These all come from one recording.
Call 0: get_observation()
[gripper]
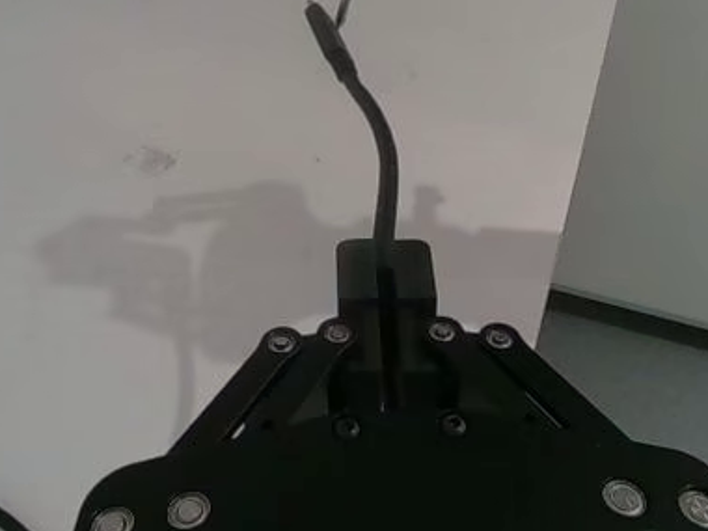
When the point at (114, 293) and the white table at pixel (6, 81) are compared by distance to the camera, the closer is the point at (114, 293).
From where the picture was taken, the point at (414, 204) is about 35.9cm away.
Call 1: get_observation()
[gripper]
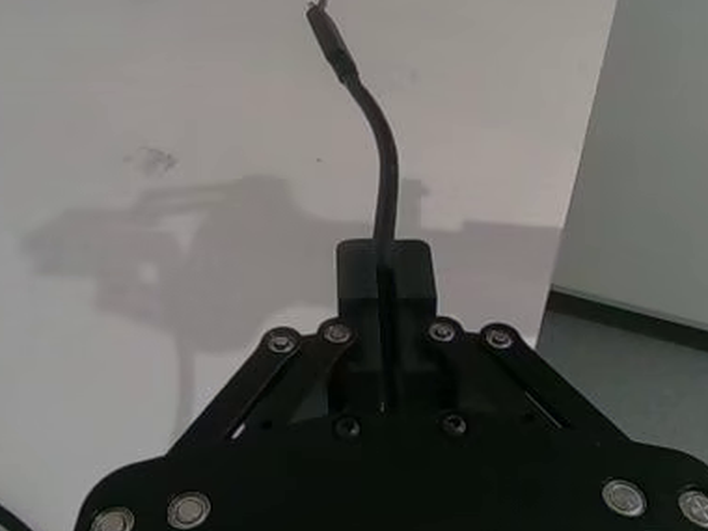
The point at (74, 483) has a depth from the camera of 26.7cm.
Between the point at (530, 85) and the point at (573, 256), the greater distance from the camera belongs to the point at (573, 256).
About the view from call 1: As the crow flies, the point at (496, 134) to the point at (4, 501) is 28.4cm.
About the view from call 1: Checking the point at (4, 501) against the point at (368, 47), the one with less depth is the point at (4, 501).
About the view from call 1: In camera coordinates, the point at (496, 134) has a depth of 39.5cm.
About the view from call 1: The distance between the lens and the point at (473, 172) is 37.5cm.
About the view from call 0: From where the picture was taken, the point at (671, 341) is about 125.1cm away.
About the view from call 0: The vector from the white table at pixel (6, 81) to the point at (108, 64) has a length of 5.5cm.
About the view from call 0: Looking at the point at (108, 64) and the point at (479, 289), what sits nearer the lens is the point at (479, 289).
